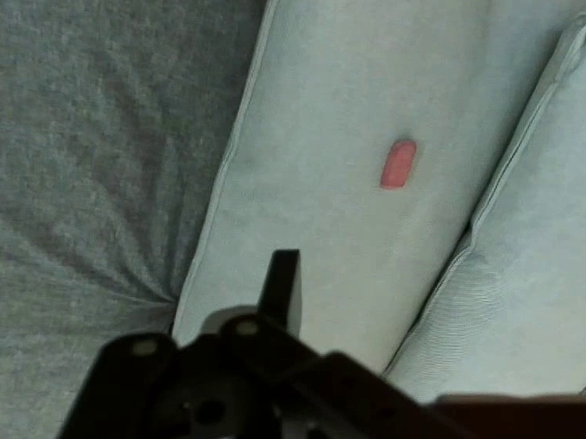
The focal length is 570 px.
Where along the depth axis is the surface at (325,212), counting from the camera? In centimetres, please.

59cm

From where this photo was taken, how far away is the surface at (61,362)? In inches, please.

37in

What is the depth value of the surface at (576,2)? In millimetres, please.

531mm

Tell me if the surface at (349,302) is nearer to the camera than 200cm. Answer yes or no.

yes

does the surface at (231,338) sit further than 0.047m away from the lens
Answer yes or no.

yes

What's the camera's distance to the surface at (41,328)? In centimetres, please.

89cm

